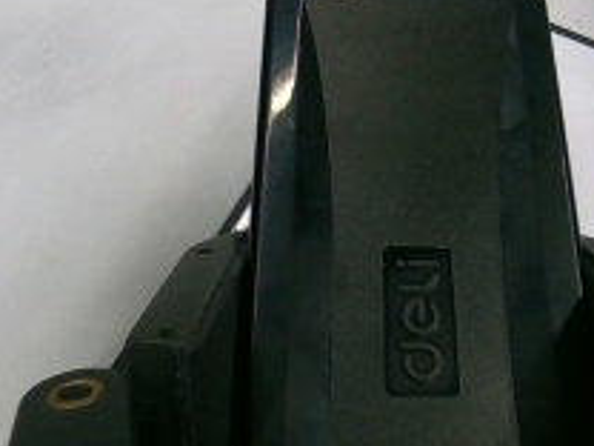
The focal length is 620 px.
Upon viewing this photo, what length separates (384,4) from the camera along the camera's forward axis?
95 millimetres

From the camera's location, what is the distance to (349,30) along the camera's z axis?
3.68 inches

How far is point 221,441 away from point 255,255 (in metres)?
0.023

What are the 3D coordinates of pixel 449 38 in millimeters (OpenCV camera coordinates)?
(23, -28, 92)

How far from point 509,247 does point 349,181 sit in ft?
0.075

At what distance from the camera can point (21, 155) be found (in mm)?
194

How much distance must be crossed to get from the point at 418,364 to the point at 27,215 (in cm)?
14.5

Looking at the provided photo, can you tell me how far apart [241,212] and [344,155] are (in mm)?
97

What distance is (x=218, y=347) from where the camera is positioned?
72 millimetres

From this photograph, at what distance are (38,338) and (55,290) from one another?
0.54 inches

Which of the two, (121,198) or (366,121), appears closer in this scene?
(366,121)

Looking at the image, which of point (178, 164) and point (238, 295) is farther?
point (178, 164)

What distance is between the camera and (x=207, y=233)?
18.0cm

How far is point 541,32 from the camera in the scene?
9.1cm

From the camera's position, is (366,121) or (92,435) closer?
(92,435)

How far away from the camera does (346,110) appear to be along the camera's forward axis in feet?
0.289

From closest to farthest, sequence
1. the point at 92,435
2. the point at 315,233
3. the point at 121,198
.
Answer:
the point at 92,435 → the point at 315,233 → the point at 121,198

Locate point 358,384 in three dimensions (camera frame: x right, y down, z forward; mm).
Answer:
(7, 19, 73)

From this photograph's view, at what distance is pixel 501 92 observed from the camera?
0.088 meters

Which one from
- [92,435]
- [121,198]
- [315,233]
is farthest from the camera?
[121,198]

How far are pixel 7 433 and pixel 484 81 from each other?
5.46 inches

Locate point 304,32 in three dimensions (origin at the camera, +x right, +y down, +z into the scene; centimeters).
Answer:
(0.1, -2.8, 9.4)

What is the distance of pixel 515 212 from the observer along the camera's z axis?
0.081m
